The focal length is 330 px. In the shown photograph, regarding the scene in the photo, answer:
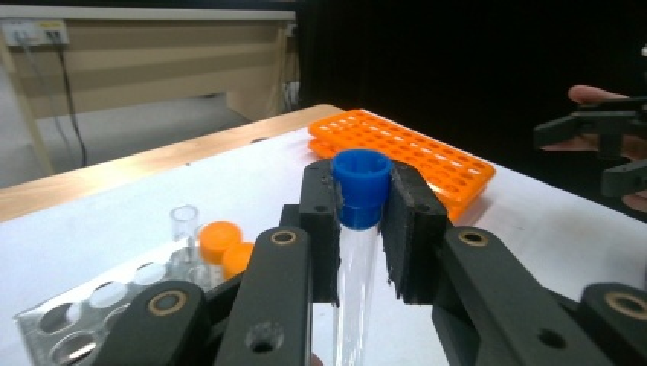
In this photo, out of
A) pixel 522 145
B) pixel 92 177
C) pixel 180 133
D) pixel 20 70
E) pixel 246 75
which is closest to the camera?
pixel 92 177

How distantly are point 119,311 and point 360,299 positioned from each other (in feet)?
0.465

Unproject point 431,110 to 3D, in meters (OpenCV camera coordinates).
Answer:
(0.402, -0.271, 1.233)

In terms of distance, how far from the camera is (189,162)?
492mm

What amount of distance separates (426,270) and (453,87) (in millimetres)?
1193

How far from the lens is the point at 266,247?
0.072m

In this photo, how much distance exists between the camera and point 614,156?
0.316m

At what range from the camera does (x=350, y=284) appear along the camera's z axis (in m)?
0.120

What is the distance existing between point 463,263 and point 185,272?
18.8cm

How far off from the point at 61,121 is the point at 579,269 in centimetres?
163.7

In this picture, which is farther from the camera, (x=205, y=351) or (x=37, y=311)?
(x=37, y=311)

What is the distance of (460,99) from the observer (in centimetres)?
113.5

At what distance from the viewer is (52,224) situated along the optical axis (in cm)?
32.8

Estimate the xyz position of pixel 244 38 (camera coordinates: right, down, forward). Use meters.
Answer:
(-0.392, -0.723, 1.652)

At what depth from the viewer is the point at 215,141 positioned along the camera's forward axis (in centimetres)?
55.7

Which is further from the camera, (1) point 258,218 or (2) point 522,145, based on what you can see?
(2) point 522,145

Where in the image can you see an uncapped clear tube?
[183, 223]

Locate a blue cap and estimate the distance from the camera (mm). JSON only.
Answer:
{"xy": [360, 189], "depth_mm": 103}

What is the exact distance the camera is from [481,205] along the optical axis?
1.474 feet
